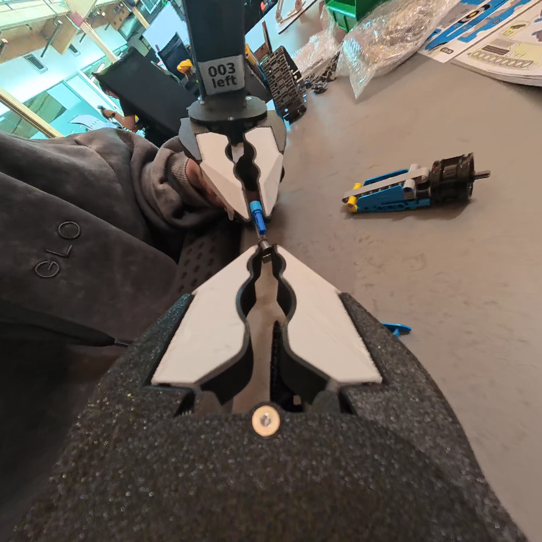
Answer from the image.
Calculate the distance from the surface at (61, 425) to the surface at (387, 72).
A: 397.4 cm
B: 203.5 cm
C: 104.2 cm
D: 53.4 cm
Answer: D: 53.4 cm
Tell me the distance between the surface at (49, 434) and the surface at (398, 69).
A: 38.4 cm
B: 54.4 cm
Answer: B: 54.4 cm
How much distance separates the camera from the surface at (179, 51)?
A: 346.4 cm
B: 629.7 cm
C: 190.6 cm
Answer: A: 346.4 cm
